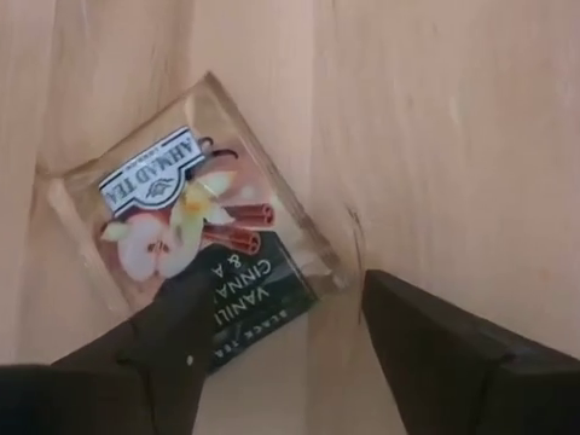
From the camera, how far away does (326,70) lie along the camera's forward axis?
4.40 inches

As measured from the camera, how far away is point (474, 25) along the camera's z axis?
0.364 ft

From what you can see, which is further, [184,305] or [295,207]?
[295,207]

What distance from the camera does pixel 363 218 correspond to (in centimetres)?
10.6

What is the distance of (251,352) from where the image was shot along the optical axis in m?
0.103

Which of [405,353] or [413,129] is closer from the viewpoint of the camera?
[405,353]

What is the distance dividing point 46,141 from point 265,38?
7.3cm

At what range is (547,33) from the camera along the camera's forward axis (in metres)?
0.110

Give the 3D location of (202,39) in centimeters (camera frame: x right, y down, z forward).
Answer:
(-2.6, -5.3, 11.5)

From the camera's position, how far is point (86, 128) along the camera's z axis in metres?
0.113

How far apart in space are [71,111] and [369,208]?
9.3 cm

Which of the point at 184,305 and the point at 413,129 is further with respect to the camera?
the point at 413,129

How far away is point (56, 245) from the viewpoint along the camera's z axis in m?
0.109

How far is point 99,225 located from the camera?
0.103m

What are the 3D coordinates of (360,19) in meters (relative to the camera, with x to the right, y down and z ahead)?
(0.020, -0.056, 0.113)

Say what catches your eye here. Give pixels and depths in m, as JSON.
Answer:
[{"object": "pale beige square tea sachet", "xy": [196, 236], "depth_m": 0.100}]

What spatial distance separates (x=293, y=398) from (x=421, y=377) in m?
0.035
